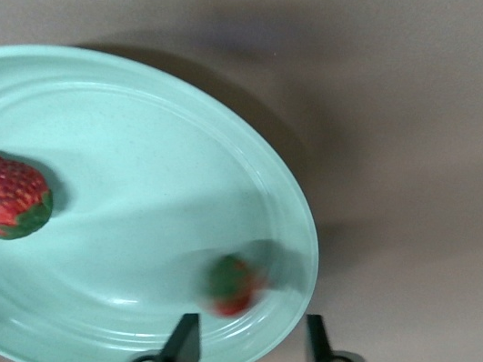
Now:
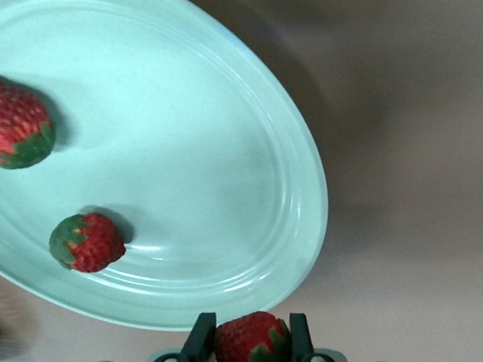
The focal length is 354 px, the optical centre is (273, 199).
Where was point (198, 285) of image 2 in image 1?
hidden
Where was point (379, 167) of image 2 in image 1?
[358, 209]
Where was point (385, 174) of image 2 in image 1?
[363, 214]
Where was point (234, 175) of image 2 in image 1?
[226, 226]
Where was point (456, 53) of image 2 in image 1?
[413, 109]
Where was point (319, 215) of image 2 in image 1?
[310, 257]
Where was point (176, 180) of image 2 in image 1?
[171, 236]
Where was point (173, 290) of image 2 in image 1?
hidden
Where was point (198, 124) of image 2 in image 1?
[192, 183]
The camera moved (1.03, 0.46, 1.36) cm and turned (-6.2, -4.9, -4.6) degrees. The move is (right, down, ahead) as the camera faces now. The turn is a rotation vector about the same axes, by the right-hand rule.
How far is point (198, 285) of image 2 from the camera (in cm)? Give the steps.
In image 1: hidden, so can't triangulate
Depth: about 21.3 cm
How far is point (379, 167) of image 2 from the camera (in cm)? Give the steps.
In image 1: (358, 209)
Lens distortion: small
Without the rotation = (358, 209) rotated by (6.2, 4.9, 4.6) degrees = (391, 179)
Shift in x = 391 - 379 = 12 px
Pixels from centre = 391 - 273 = 118 px
Depth = (focal length * move right - pixels from centre * move ahead) / shift = (354 * 1.03 - 118 * 1.36) / 12 = (364.62 - 160.48) / 12 = 204.14 / 12 = 17.0 cm
